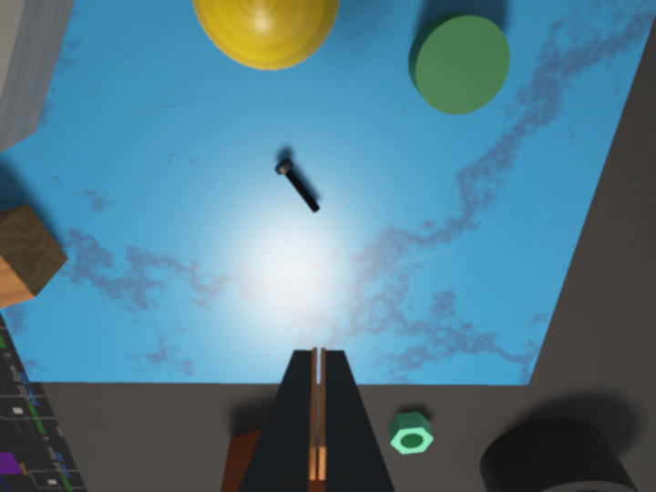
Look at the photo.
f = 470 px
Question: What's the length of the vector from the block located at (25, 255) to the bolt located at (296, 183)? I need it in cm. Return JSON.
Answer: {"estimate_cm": 13.8}

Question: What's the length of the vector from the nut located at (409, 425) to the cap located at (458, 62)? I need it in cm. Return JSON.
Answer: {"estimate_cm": 23.5}

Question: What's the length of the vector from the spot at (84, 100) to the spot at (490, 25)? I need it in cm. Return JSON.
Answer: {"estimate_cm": 18.0}

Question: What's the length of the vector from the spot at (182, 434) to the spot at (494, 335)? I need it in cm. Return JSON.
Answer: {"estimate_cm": 22.7}

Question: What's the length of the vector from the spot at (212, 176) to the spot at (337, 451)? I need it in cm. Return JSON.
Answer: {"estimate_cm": 16.0}

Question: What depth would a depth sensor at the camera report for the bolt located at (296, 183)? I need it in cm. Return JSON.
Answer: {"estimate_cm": 23.2}

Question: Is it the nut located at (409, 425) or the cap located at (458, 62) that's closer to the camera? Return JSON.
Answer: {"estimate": "cap"}

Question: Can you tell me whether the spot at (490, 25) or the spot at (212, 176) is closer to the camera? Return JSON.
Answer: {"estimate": "spot at (490, 25)"}

